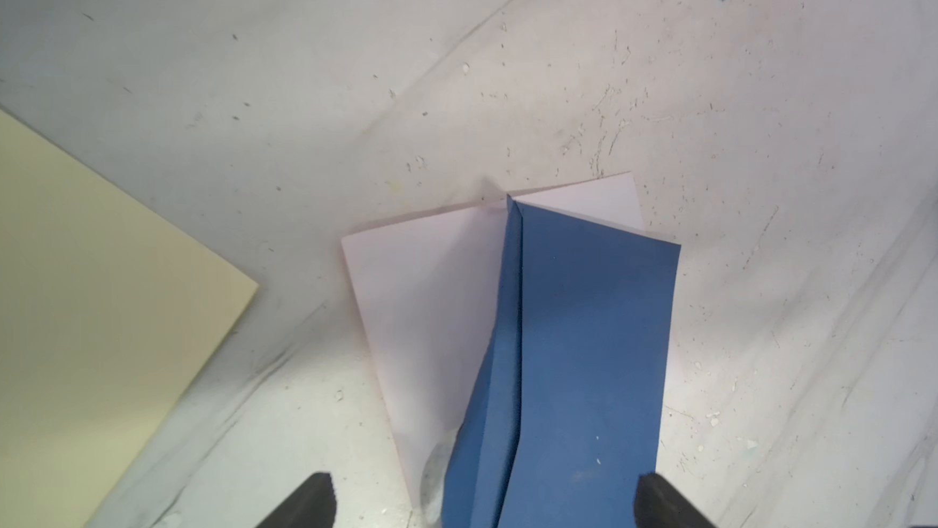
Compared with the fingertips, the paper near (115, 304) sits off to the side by 14.8 centimetres left.
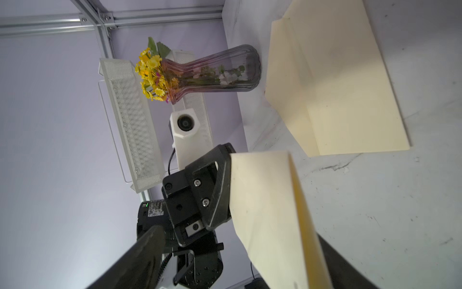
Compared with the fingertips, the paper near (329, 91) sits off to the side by 13.4 centimetres right.
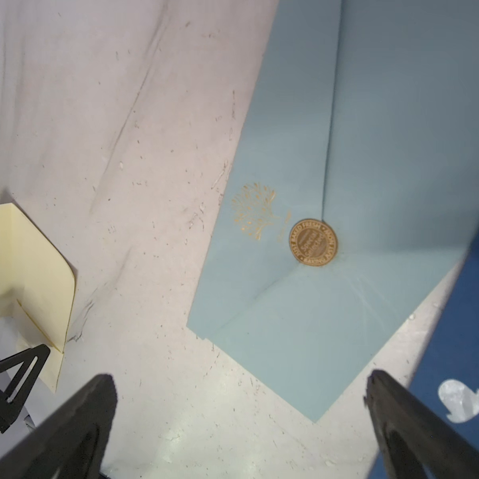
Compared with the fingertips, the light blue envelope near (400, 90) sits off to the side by 6.3 centimetres right.
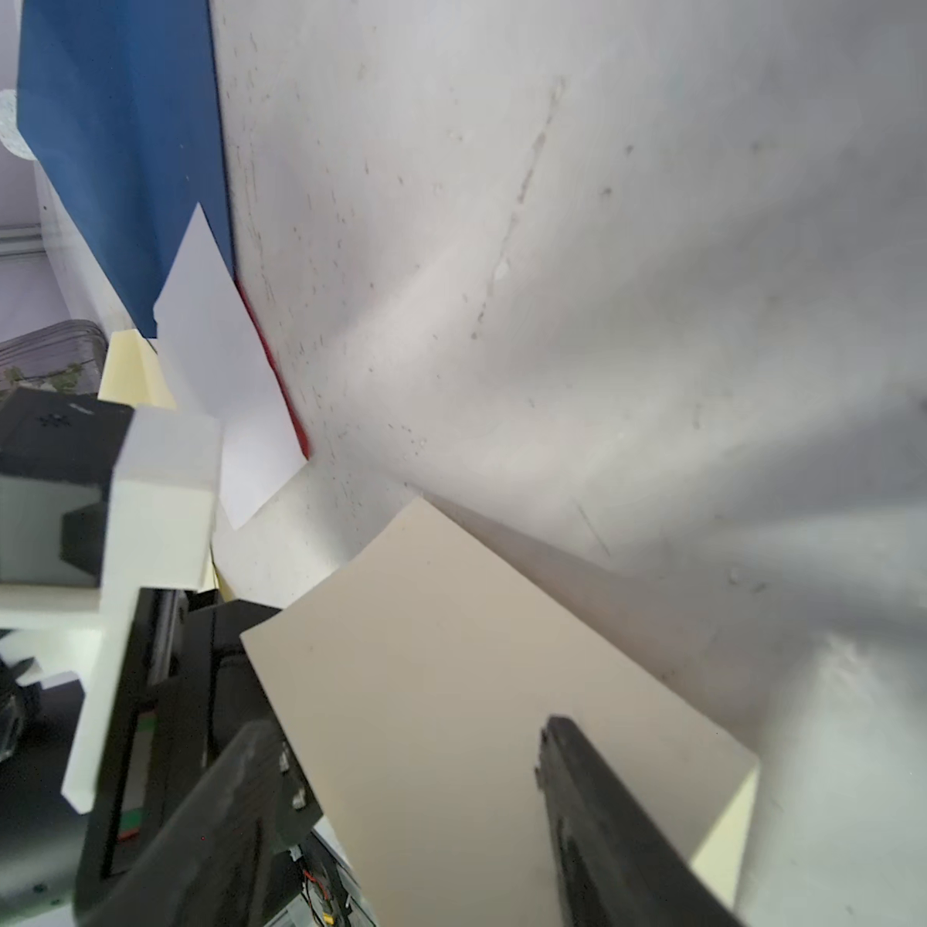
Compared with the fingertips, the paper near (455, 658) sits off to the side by 1.2 centimetres right.
